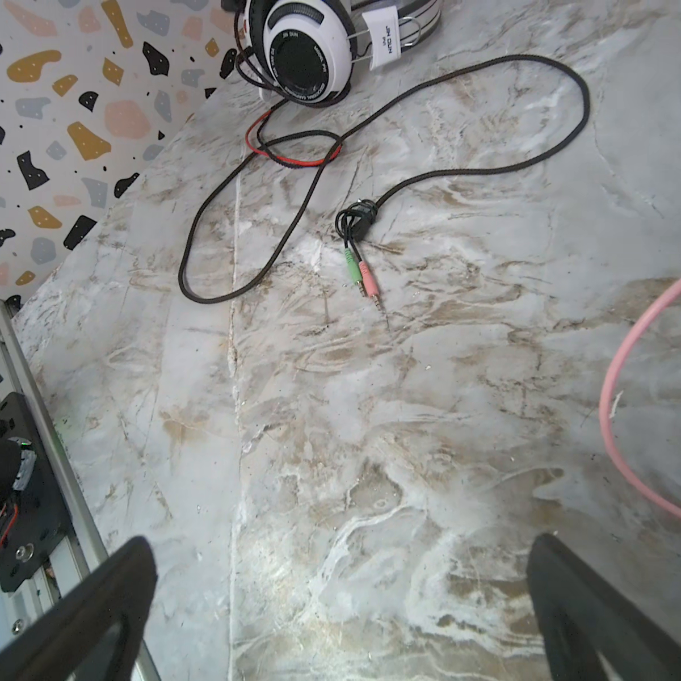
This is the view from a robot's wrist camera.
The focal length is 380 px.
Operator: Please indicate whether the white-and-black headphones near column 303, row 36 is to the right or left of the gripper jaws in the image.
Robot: left
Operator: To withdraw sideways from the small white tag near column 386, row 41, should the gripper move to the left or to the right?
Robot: left
